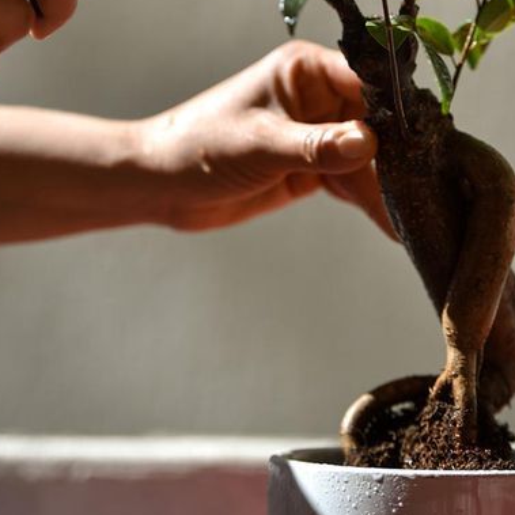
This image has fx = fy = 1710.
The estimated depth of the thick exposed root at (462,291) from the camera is 35.2 in.
